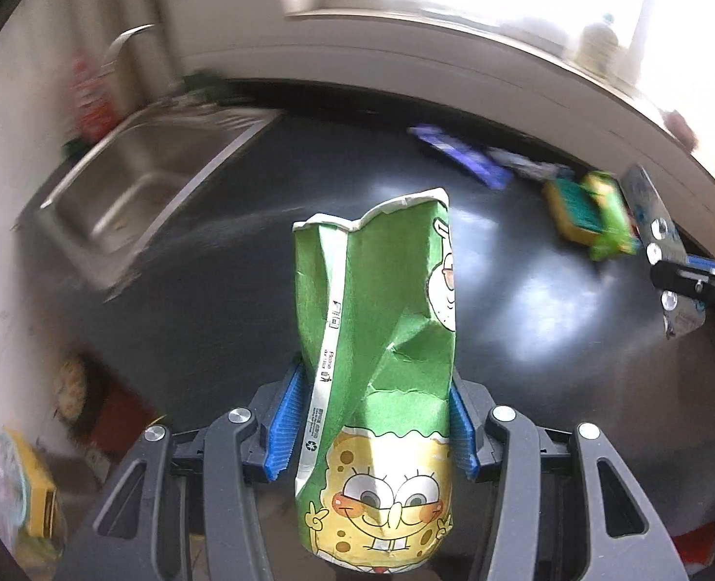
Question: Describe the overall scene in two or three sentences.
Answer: A gripper with blue pads holds a green paper package printed with a cartoon character in front of a dark, glossy kitchen counter. A metal sink is set into the counter on the left, and a few small items, including a sponge and some wrappers, lie toward the back right. Bright light comes in from a window at the top right.

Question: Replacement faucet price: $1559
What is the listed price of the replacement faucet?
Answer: $1559

Question: How do the spot at (434,90) and the point @ (377,357) compare, which is closer to the camera?
Answer: The point @ (377,357).

Question: How distant is the countertop @ (514,308) from the point @ (377,357)? No need to be exact. Don't use digits.
Answer: Twenty-three centimetres.

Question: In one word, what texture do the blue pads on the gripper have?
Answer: Ridged

Question: Could you check if the countertop @ (514,308) is closer to the camera than 10 centimetres?
Answer: No.

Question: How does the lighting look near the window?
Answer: It is very bright and overexposed there, with glare reflecting off the surface below.

